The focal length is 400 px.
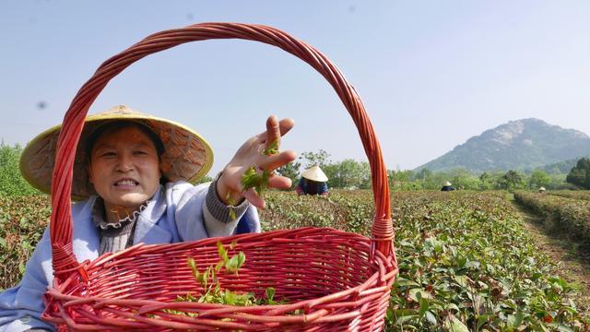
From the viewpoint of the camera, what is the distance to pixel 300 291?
1.54 metres

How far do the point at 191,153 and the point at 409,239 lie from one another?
1.22m

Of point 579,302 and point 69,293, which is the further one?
point 579,302

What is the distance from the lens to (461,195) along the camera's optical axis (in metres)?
16.7

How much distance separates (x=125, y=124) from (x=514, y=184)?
6381 cm

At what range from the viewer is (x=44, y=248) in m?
1.50

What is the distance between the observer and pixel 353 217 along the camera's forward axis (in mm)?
4641

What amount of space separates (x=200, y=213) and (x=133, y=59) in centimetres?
69

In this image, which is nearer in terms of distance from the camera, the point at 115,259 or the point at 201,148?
the point at 115,259

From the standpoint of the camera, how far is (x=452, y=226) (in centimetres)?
384

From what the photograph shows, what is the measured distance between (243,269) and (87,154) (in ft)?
2.99

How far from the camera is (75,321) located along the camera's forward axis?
87 cm

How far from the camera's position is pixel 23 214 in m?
3.68

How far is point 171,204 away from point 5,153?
45676 mm

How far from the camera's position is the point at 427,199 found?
355 inches

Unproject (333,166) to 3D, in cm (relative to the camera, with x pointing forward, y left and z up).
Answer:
(5797, -554, -7)

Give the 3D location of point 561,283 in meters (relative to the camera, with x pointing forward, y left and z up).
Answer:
(1.57, -1.05, -0.46)

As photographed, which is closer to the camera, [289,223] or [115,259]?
[115,259]

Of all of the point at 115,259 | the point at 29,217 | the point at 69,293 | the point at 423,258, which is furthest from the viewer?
the point at 29,217

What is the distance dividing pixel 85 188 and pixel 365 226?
2.81m

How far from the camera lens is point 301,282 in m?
1.54

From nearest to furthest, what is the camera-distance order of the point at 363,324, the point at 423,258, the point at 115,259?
1. the point at 363,324
2. the point at 115,259
3. the point at 423,258

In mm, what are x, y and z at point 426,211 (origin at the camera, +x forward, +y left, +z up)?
(4820, -1583, -550)
